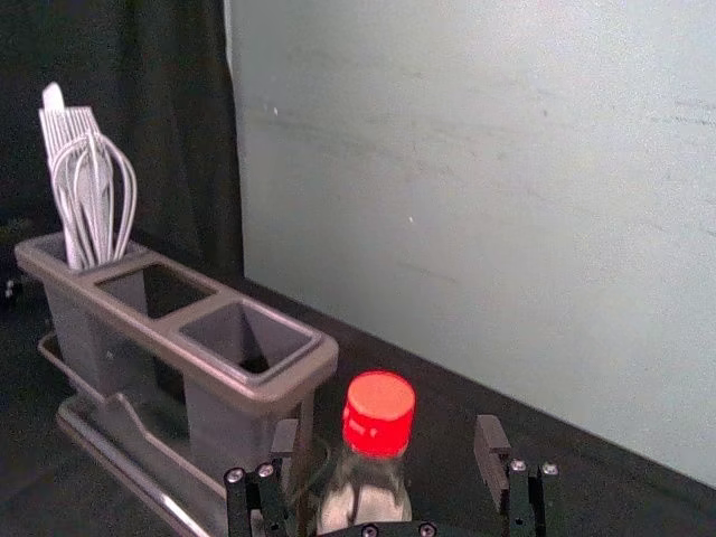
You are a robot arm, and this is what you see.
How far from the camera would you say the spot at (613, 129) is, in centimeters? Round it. Estimated at 58 cm.
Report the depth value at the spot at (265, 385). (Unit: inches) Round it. About 8 in.
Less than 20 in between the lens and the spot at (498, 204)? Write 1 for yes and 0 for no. 0
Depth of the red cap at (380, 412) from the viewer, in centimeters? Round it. 18 cm.
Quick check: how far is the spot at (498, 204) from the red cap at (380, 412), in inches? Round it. I get 23 in.
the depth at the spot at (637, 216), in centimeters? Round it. Estimated at 60 cm.
